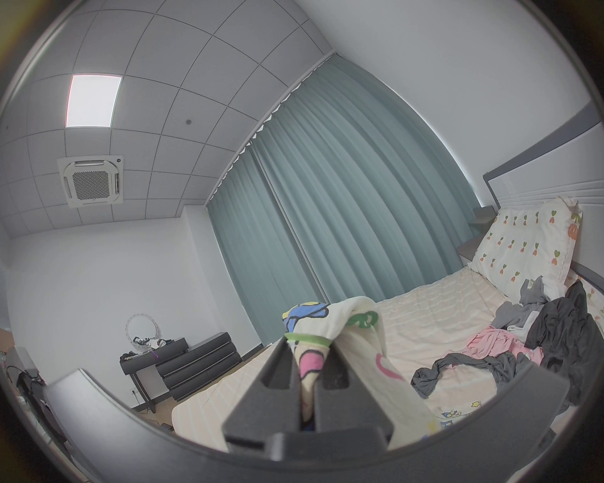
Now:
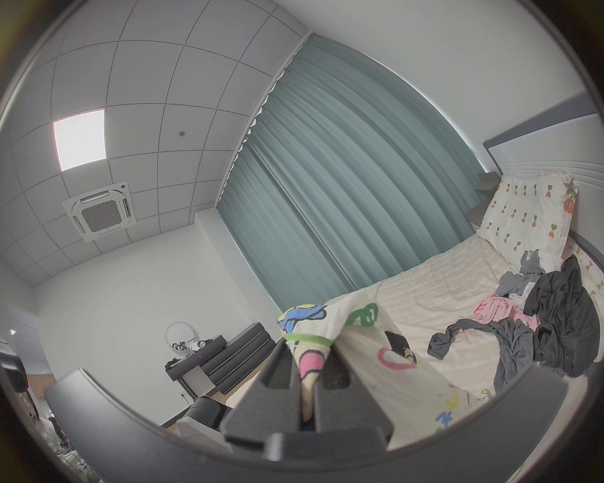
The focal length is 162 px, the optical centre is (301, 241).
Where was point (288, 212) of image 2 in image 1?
[276, 222]
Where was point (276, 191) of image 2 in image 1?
[268, 199]
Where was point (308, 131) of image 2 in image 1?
[311, 145]
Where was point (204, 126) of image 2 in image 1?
[212, 120]
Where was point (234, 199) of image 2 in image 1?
[226, 200]
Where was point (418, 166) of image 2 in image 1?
[414, 194]
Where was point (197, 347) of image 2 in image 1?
[157, 345]
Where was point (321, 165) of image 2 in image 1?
[318, 180]
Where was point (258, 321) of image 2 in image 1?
[225, 330]
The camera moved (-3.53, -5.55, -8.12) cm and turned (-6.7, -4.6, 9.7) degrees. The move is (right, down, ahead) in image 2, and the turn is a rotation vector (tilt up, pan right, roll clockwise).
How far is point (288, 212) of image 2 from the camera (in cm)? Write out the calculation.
Match in image 1: (276, 222)
Lens distortion: small
Corrected for the turn = (276, 222) rotated by (6.7, 4.6, -9.7) degrees = (284, 206)
Shift in y = 206 − 212 = -6 px, too small to triangulate
Depth by eye ≈ 206.6 cm
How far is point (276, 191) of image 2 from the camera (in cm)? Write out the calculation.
Match in image 1: (268, 199)
Lens distortion: small
Corrected for the turn = (268, 199) rotated by (6.7, 4.6, -9.7) degrees = (272, 184)
Shift in y = 184 − 191 = -7 px, too small to triangulate
Depth by eye ≈ 207.1 cm
